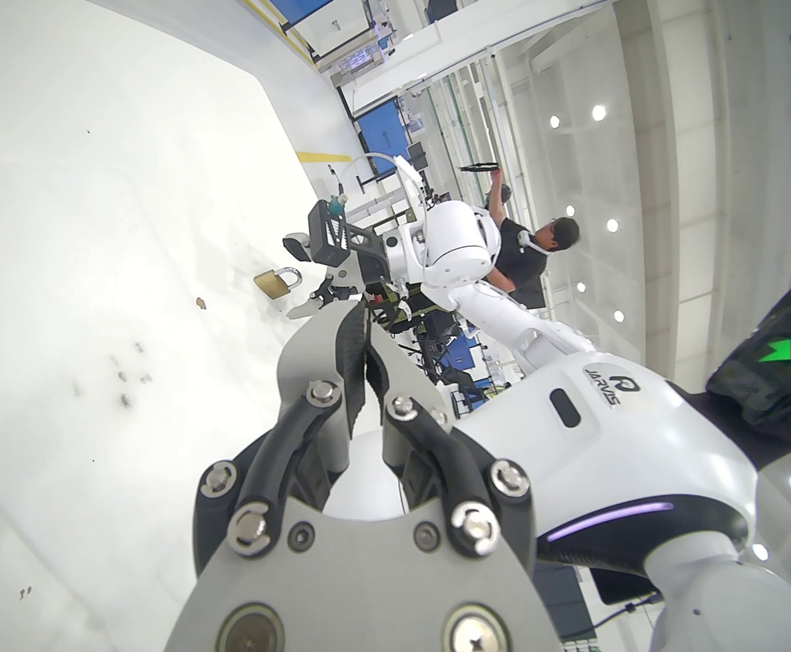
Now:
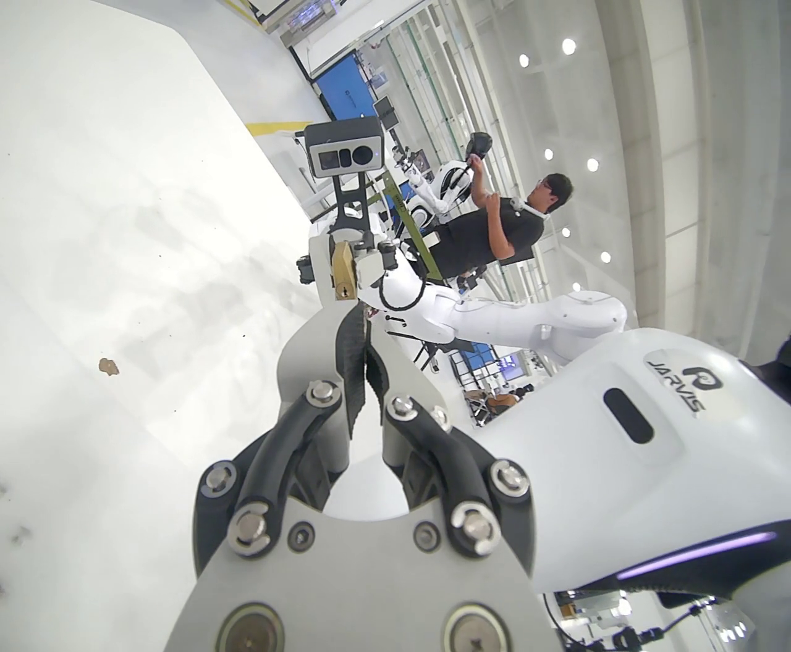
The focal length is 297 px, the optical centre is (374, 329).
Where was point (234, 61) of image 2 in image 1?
[289, 94]
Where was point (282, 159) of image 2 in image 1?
[319, 186]
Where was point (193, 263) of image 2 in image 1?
[251, 250]
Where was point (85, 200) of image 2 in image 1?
[193, 194]
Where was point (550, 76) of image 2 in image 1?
[579, 138]
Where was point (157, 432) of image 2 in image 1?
[218, 351]
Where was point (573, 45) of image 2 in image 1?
[603, 112]
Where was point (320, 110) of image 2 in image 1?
[357, 147]
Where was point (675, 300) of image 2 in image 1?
[685, 365]
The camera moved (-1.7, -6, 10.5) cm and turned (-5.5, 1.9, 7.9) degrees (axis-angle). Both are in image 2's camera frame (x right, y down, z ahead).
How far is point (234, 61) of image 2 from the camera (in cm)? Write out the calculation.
In image 1: (289, 94)
Lens distortion: too large to triangulate
Depth by eye ~ 250.0 cm
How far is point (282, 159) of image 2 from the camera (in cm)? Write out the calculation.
In image 1: (319, 186)
Lens distortion: small
With the camera's turn undone = (319, 186) rotated by (5.5, -1.9, -7.9) degrees = (283, 158)
Parallax in x = 283 - 282 = 1 px, too small to triangulate
Depth by eye ~ 266.7 cm
